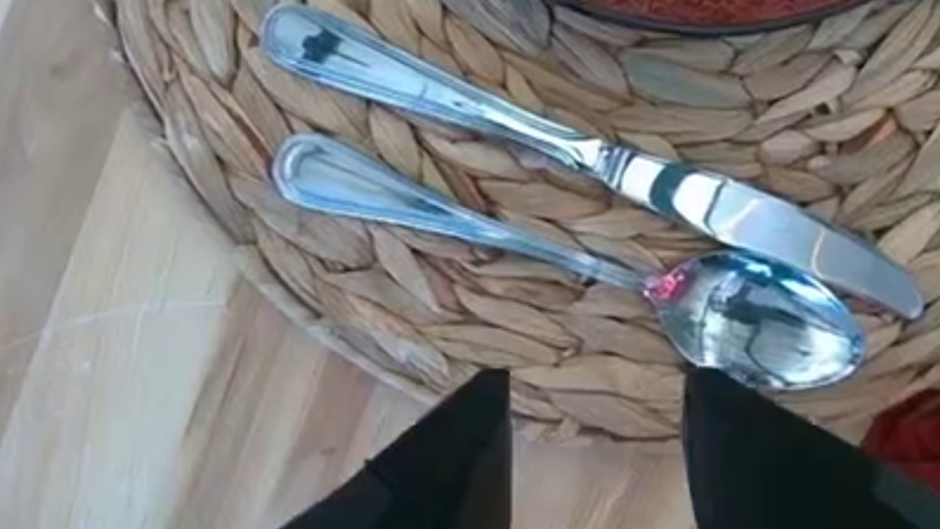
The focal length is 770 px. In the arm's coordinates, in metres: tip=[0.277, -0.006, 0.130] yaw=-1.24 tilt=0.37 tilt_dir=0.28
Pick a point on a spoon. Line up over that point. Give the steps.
Spoon: at (721, 312)
Where the gripper would land: (553, 347)
Gap right in the picture ≈ 0.046 m
Gap up in the picture ≈ 0.011 m
Picture right, in the arm's axes = (cos(yaw), sin(yaw)) = (cos(-1.24), sin(-1.24)) = (0.325, -0.946)
Picture up, in the arm's axes = (-sin(yaw), cos(yaw)) = (0.946, 0.325)
Move = gap right × picture right + gap up × picture up = 0.046 × (0.325, -0.946) + 0.011 × (0.946, 0.325) = (0.025, -0.040) m
Goal = tip + move = (0.277, -0.006) + (0.025, -0.040) = (0.302, -0.046) m
Length of the move = √(0.025² + (-0.040)²) = 0.047 m
Lined up before moving (within 0.02 m)? 0.047 ≥ 0.02, so no
